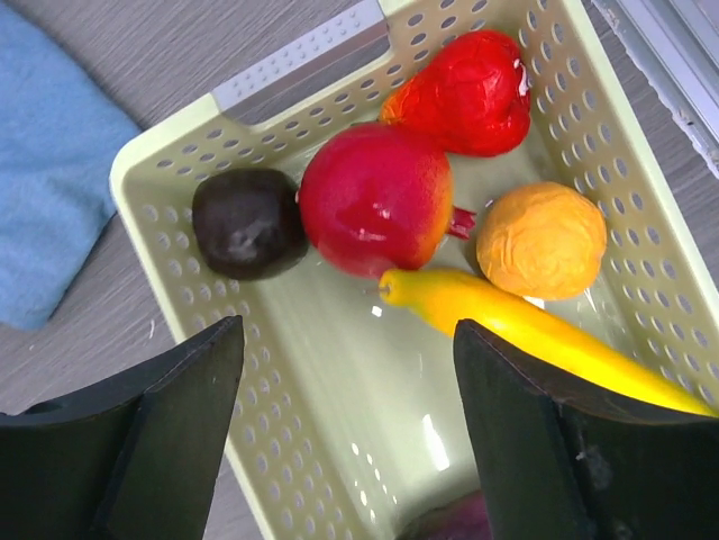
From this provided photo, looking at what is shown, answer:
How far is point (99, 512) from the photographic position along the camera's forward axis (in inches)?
2.72

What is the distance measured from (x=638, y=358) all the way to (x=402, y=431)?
137 mm

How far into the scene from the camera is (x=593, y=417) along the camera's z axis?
0.066 m

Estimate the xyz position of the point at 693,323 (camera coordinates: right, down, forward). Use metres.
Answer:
(0.136, 0.019, 0.175)

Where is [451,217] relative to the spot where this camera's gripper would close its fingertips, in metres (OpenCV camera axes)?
(0.049, -0.045, 0.061)

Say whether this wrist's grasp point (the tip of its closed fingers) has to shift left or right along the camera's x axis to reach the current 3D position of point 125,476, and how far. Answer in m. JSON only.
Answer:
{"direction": "left", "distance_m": 0.036}

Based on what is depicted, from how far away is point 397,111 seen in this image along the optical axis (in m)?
0.223

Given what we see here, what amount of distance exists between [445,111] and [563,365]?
0.425 feet

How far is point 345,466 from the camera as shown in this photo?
0.908ft

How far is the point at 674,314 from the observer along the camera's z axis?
0.185 metres

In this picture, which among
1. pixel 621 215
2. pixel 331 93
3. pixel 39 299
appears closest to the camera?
pixel 621 215

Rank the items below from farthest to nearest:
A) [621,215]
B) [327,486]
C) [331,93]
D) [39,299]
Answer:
[39,299]
[327,486]
[331,93]
[621,215]

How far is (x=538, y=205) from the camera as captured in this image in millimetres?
195

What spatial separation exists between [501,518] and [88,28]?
36.1 centimetres

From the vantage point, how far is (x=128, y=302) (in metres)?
0.299

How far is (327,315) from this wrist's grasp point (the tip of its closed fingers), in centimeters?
12.3

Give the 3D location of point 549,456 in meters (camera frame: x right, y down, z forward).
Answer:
(0.035, 0.032, 0.078)

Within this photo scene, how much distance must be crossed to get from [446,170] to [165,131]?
0.126 metres

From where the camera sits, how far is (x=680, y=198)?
0.231 meters

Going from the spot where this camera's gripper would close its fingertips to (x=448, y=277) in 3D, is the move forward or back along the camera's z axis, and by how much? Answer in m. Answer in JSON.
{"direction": "forward", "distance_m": 0.070}

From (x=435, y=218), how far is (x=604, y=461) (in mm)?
145

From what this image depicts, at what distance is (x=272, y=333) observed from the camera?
27.4 cm

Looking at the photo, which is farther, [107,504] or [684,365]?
[684,365]

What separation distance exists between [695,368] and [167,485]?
0.212 m

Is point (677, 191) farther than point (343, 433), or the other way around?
point (343, 433)

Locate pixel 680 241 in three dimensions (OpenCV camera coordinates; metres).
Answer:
(0.120, -0.012, 0.161)

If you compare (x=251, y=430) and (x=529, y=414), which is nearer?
(x=529, y=414)
